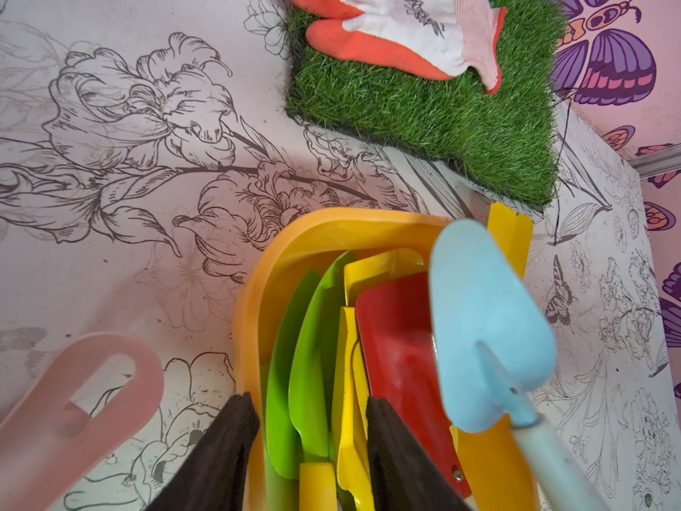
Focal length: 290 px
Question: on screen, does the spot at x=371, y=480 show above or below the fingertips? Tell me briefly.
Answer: The spot at x=371, y=480 appears below the fingertips in the 2D image.

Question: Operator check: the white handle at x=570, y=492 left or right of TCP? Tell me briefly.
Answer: The white handle at x=570, y=492? right.

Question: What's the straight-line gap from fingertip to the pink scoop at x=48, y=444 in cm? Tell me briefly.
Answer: Looks like 9 centimeters.

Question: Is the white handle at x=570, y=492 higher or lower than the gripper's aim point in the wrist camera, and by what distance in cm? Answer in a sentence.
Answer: I'd say 4 centimeters down.

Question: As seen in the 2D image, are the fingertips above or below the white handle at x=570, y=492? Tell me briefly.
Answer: In the 2D image, the fingertips are above the white handle at x=570, y=492.

